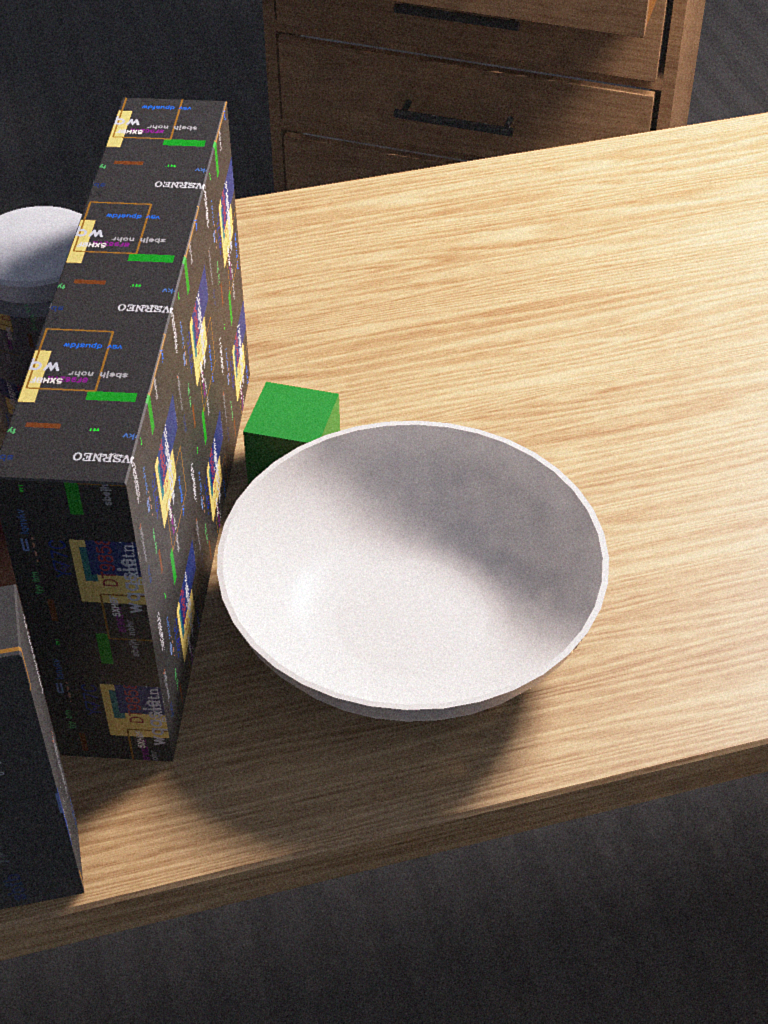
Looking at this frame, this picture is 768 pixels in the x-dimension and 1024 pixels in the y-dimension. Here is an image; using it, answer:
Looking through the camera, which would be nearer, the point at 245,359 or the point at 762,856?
the point at 245,359

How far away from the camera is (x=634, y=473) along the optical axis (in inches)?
35.91

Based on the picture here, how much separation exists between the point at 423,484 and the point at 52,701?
0.795 feet

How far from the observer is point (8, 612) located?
24.23 inches

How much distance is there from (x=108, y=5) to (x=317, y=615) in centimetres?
209.2

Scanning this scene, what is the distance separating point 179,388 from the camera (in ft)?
2.44

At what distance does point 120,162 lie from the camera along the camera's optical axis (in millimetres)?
797

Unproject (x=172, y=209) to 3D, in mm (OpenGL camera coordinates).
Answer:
(-102, 146, -768)

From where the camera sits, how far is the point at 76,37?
8.518ft

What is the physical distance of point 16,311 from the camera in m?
0.85

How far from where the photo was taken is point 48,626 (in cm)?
70.5

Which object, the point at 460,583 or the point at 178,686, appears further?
the point at 460,583

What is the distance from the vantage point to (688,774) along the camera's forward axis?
2.565ft

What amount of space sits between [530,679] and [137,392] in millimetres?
226

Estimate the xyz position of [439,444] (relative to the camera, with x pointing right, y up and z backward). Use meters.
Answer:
(0.030, 0.037, -0.869)

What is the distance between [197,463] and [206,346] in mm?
61

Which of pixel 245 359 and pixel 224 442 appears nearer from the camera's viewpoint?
pixel 224 442
